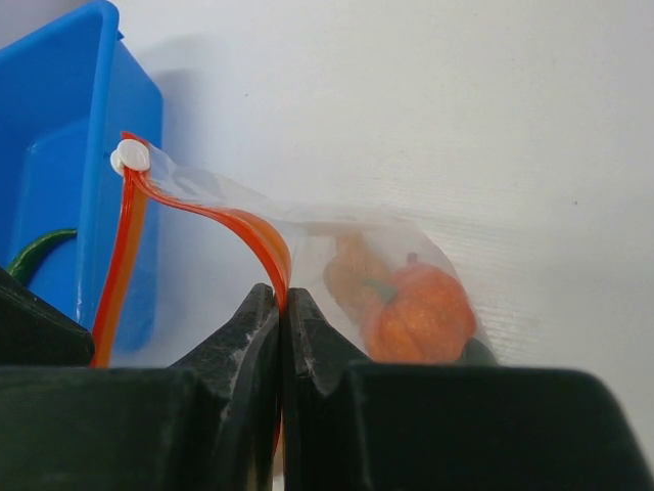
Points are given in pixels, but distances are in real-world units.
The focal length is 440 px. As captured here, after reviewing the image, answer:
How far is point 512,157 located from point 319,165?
172 millimetres

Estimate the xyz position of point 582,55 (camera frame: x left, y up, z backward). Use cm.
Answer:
(-21.3, 15.9, -38.5)

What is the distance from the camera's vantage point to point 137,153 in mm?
184

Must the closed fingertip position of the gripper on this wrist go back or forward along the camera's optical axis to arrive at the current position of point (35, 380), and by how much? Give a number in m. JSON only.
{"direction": "back", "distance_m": 0.117}

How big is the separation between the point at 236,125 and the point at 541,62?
0.30 m

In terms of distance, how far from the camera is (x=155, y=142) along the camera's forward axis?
0.50m

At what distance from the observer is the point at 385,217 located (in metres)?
0.40

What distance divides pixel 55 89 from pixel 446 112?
0.48m

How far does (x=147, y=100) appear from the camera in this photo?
50.4cm

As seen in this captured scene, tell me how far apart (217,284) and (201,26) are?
0.36m

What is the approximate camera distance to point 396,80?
1.441 ft

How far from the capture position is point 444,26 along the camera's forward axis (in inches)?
17.35

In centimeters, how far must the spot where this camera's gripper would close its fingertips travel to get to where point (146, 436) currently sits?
11.5

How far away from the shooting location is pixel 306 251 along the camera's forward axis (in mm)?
415

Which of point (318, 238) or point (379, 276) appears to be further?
point (318, 238)

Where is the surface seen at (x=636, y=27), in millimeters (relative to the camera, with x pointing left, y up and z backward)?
(-250, 178, -378)

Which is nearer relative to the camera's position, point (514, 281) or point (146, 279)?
point (514, 281)

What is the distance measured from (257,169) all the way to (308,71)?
124mm

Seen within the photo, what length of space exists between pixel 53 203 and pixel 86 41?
8.46 inches

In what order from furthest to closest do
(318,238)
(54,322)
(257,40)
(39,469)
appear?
1. (257,40)
2. (318,238)
3. (54,322)
4. (39,469)

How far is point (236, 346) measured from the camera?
9.2 cm

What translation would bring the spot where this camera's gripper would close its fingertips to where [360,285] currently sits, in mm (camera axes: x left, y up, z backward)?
(-43, -16, -224)

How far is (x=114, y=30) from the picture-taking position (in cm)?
43.0

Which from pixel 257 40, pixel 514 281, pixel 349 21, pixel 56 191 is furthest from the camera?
pixel 56 191

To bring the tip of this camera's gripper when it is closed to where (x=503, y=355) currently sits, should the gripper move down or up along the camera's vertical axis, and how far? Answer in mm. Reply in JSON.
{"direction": "down", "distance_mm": 63}

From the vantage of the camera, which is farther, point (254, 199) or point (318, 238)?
point (254, 199)

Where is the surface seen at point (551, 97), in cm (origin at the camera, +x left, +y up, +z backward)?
(-18.6, 12.4, -38.3)
